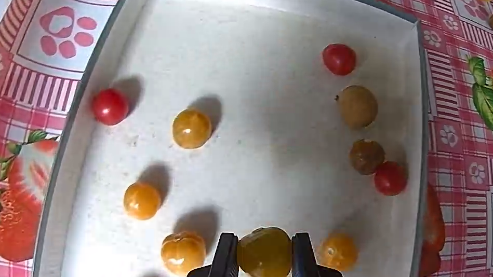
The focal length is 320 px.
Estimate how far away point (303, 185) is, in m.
0.194
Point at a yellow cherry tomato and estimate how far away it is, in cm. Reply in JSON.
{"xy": [142, 200], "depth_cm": 16.2}
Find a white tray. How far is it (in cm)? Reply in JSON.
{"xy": [231, 41], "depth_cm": 21.1}
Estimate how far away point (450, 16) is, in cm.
25.8
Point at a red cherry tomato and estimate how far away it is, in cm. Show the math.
Position in the image: (338, 57)
Endpoints: (322, 59), (356, 59)
Size in pixels = 356 − 322 = 34 px
Actual size ≈ 2.3 cm
Distance = focal length × actual size / size in pixels = 320 × 2.3 / 34 = 21.6 cm
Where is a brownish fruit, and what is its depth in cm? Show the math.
Position in the image: (355, 102)
Endpoints: (348, 86), (367, 125)
Size in pixels = √((367 − 348)² + (125 − 86)²) = 43 px
Actual size ≈ 2.7 cm
Distance = focal length × actual size / size in pixels = 320 × 2.7 / 43 = 20.1 cm
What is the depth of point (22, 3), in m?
0.152
